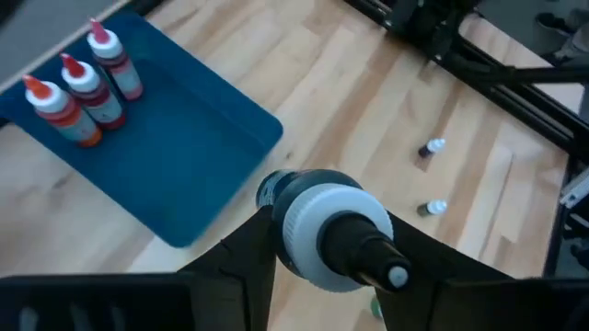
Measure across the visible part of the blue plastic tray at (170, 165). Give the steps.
Physical size ≈ 19.5 cm
Edge pixels: (91, 181), (188, 53)
Size in the image = √((188 − 91)² + (181 − 53)²) = 161 px
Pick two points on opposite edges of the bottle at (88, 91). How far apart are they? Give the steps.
Physical size ≈ 3.4 cm
Edge pixels: (78, 100), (103, 79)
Size in the image = √((103 − 78)² + (100 − 79)²) = 33 px
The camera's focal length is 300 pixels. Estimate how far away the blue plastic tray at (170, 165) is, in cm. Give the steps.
Depth = focal length × physical size ÷ size in the image = 300 × 19.5 ÷ 161 = 36.3 cm
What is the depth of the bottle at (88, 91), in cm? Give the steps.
Depth = focal length × physical size ÷ size in the image = 300 × 3.4 ÷ 33 = 30.9 cm
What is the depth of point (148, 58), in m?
0.423
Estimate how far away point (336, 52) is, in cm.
51.0
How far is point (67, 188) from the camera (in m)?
0.350
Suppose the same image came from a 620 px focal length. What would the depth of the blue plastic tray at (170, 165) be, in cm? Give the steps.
Depth = focal length × physical size ÷ size in the image = 620 × 19.5 ÷ 161 = 75.1 cm
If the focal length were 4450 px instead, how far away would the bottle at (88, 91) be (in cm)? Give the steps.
Depth = focal length × physical size ÷ size in the image = 4450 × 3.4 ÷ 33 = 458.5 cm
